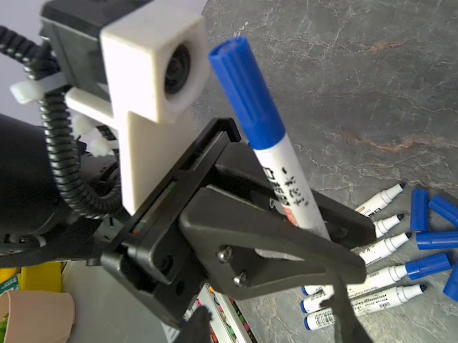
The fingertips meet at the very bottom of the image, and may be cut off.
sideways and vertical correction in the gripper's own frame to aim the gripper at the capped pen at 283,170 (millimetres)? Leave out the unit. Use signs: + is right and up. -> [6, 34]
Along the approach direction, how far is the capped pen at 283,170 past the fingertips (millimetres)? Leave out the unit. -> 32
